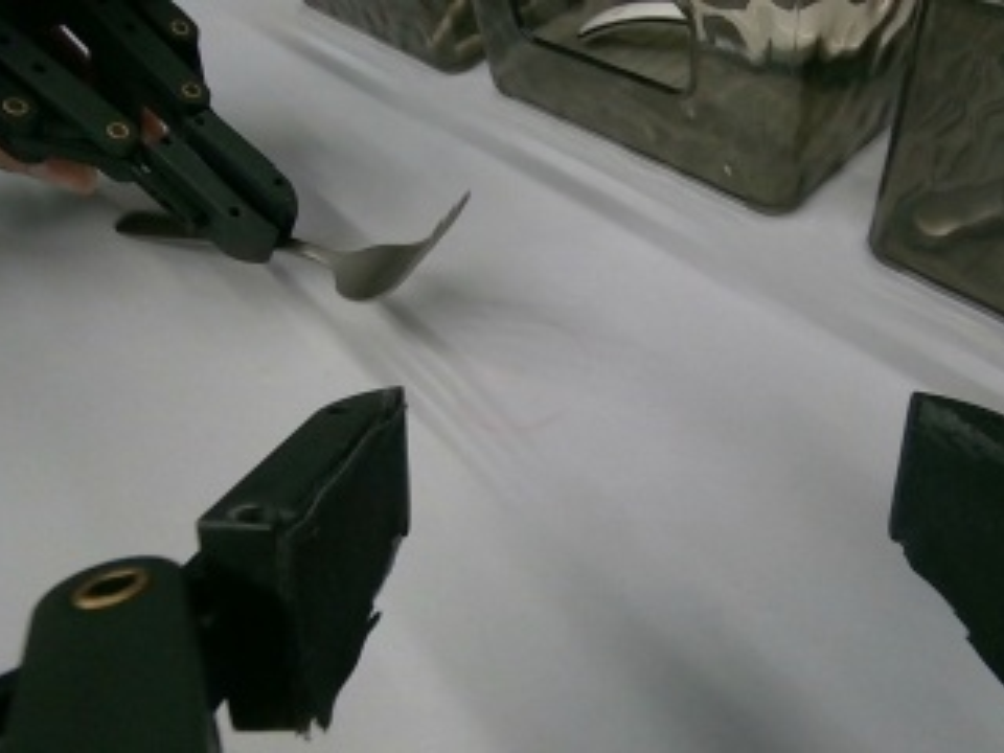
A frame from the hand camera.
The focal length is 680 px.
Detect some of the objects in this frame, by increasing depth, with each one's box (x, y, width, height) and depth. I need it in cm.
clear gray plastic bin: [474, 0, 442, 210], 19.0 cm
metal utensil: [116, 195, 355, 106], 20.7 cm

